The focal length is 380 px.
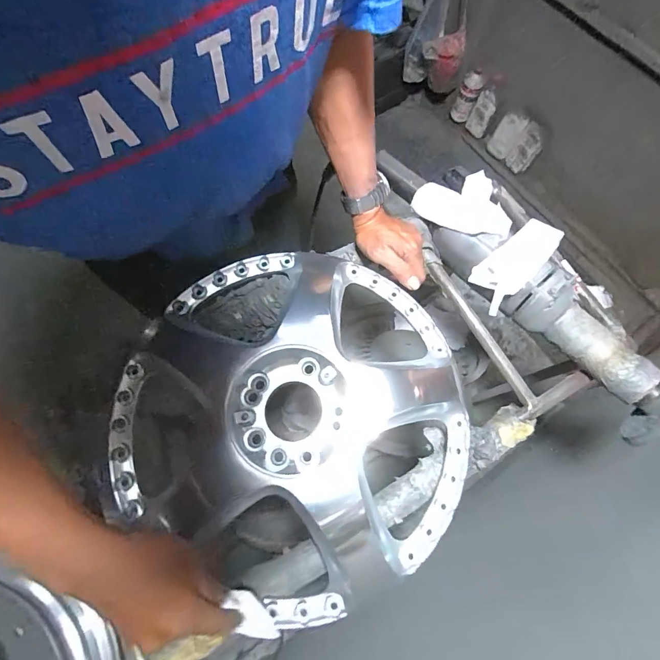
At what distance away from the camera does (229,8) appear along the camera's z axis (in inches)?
8.23

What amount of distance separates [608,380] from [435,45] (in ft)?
3.954

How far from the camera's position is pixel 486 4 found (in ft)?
3.645

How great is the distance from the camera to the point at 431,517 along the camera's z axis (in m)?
0.460

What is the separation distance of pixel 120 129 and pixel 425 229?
45.6 cm

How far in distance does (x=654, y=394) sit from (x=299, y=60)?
0.550 meters

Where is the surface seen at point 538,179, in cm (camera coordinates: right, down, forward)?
(75.8, -54.9, 134.0)

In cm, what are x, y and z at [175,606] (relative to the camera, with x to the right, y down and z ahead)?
(-13.0, 23.2, 34.1)

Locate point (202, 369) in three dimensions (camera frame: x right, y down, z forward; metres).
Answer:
(-0.150, 0.046, 0.459)

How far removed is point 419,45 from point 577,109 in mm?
568

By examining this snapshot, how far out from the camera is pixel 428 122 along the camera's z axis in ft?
4.874

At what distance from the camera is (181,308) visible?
20.38 inches

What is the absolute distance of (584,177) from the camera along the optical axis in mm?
1280

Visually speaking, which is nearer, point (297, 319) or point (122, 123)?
point (122, 123)

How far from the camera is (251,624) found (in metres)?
0.415

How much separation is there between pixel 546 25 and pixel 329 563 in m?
1.515

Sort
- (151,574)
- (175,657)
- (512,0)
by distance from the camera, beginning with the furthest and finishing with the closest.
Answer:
(512,0)
(175,657)
(151,574)

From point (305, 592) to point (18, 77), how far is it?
0.498 m

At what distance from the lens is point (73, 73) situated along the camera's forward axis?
0.629ft

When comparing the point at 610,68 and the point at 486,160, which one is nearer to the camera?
the point at 610,68

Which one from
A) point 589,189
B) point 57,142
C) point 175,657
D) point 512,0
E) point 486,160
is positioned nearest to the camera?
point 57,142

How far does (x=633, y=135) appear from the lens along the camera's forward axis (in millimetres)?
1125

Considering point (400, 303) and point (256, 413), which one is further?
point (400, 303)
